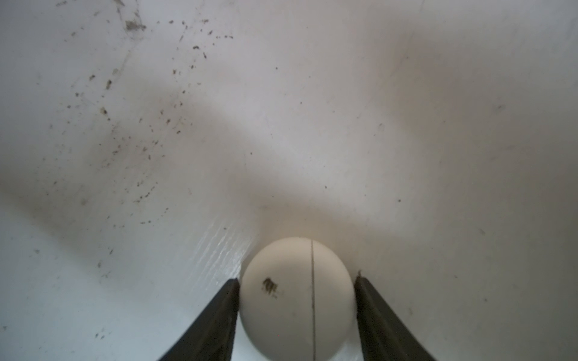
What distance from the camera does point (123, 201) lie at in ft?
0.35

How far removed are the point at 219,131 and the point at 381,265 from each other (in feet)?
0.33

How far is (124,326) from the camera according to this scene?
0.344 feet

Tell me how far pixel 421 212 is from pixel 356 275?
42 mm

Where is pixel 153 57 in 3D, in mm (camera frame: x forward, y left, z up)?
(106, 75, 58)

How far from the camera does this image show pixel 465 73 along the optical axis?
95mm

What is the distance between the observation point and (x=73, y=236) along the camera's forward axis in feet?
0.35

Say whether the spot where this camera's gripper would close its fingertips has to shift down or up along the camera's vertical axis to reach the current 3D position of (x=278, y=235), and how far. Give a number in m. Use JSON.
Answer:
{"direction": "up", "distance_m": 0.023}

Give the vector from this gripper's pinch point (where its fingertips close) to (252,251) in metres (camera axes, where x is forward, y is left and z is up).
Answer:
(0.007, 0.021, 0.015)

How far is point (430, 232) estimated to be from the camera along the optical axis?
0.10 meters

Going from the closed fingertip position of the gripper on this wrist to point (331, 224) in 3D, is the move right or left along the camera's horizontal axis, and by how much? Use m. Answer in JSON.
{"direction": "right", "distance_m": 0.018}

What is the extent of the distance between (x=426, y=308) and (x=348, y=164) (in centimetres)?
7.3

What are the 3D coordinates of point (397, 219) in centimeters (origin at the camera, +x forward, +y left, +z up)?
(9.6, -4.8, -2.0)

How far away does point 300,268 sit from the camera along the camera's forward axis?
8.7cm

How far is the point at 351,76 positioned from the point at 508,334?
0.13 meters

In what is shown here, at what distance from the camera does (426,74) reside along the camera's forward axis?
0.315ft

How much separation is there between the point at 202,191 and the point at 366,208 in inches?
3.21

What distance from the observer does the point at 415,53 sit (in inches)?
3.80

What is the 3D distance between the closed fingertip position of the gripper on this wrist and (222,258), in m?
0.04

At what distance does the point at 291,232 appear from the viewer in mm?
100

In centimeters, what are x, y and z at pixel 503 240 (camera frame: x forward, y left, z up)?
(9.2, -9.5, -2.8)

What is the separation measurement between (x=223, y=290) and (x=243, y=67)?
9.7 centimetres
